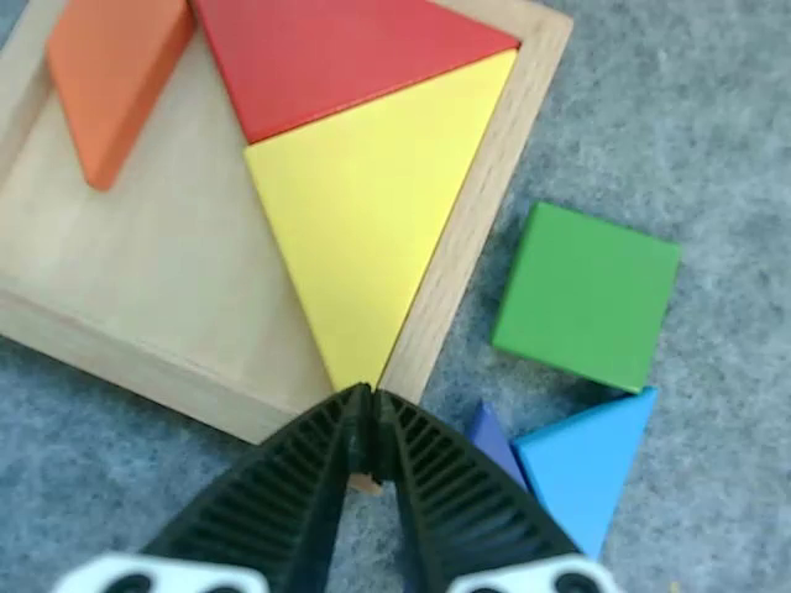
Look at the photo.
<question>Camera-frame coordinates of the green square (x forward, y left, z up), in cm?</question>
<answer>[12.6, -4.0, -0.3]</answer>
